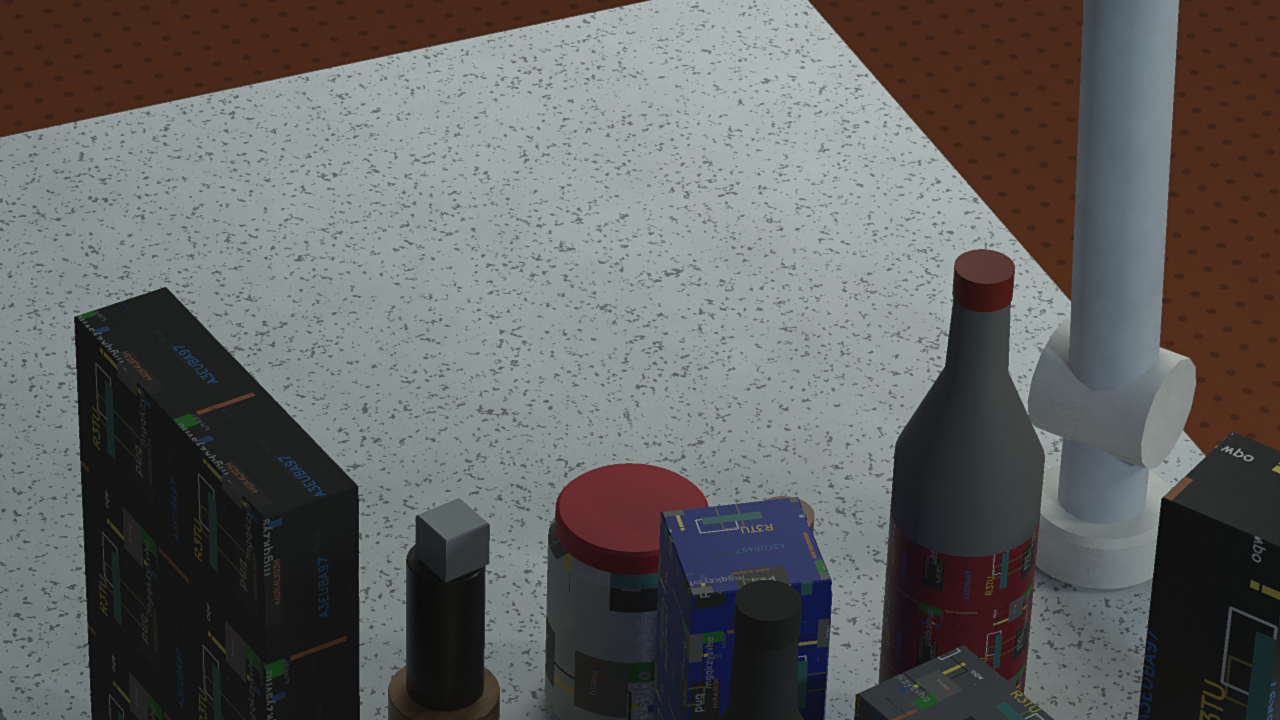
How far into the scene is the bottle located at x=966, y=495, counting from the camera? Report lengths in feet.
Its depth is about 9 ft.
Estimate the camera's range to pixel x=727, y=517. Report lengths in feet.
About 8 ft.
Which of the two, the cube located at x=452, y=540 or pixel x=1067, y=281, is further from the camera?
Pixel x=1067, y=281 is deeper.
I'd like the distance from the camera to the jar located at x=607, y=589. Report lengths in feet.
Its depth is about 9 ft.
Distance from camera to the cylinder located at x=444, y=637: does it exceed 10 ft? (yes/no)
no
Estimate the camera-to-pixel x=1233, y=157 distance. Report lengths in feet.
About 16 ft from the camera.
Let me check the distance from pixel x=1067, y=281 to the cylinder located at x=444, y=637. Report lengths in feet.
roughly 7 ft
